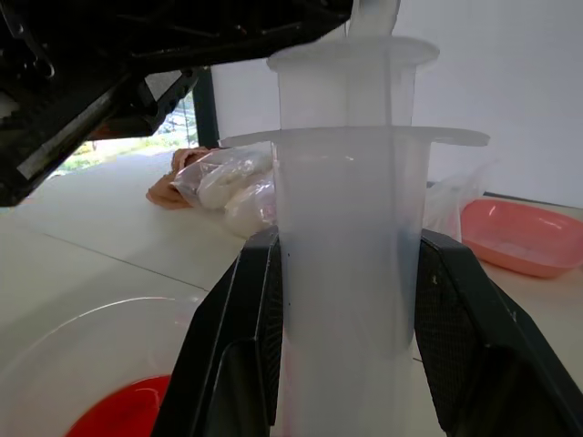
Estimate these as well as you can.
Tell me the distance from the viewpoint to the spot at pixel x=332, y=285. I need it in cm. Somewhere near 8.3 centimetres.
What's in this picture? Black gripper fingers hold a translucent plastic tube with a flange over a white table, with a clear bowl containing something red, plastic bags, a brown cloth and a pink tray around it.
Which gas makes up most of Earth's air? Nitrogen
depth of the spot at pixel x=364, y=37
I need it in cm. Estimated at 7.5 centimetres.
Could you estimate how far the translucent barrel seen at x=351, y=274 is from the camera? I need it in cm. I'd say 8.2 centimetres.
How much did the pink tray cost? The photo can't show what the pink tray cost.
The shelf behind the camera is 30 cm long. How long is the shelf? 30 cm
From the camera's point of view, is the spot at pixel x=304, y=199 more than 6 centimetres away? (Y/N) Y
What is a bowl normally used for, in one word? Holding
